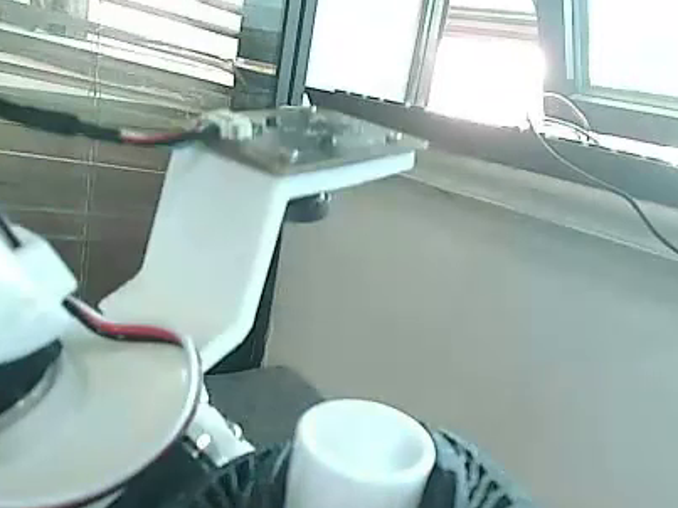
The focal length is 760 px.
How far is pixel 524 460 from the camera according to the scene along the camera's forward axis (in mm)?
545

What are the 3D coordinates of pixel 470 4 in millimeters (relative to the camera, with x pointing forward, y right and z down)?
(663, 113, -214)

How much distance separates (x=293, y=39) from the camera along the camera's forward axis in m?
0.675

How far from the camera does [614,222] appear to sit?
432 mm

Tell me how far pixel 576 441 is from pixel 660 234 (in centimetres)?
17.3

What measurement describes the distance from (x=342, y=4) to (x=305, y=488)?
625 mm

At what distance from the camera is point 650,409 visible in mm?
471

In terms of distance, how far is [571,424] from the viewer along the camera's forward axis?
514 mm

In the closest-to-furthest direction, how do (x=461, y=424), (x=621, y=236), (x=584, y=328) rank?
1. (x=621, y=236)
2. (x=584, y=328)
3. (x=461, y=424)

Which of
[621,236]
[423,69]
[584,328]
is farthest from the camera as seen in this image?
[423,69]

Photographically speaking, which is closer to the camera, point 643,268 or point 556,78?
point 643,268

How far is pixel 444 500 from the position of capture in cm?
11.1

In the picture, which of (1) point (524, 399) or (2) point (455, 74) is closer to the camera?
(1) point (524, 399)

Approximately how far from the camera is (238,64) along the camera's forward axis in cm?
67.6

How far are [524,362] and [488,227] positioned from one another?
10.3 cm

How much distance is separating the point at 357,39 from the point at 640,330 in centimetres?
36.5

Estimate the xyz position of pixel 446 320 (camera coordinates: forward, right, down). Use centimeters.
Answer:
(59.6, 8.6, 5.3)

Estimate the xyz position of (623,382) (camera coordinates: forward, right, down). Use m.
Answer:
(0.484, 0.187, 0.084)

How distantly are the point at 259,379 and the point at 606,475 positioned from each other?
37.5cm

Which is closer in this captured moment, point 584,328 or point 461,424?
point 584,328

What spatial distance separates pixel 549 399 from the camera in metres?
0.527

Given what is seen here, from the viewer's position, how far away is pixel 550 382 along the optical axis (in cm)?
52.5

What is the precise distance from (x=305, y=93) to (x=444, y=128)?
0.199m
